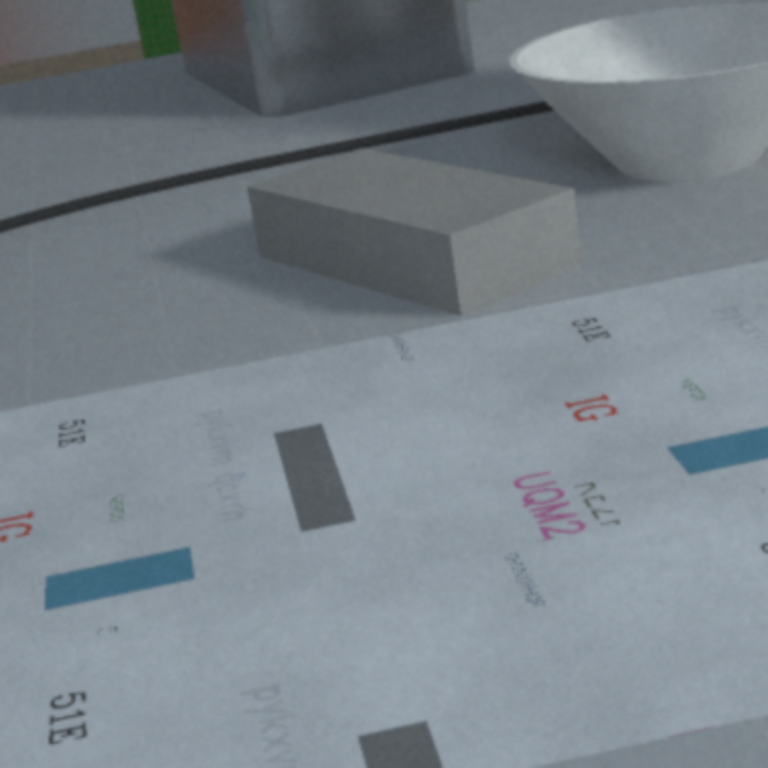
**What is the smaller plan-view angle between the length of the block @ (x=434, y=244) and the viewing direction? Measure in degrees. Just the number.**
34

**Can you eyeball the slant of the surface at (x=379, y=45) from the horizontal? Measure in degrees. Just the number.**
90

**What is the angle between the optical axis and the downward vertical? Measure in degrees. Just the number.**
68

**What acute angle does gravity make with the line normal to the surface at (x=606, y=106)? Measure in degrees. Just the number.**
52

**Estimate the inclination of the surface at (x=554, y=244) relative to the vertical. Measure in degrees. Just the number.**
0

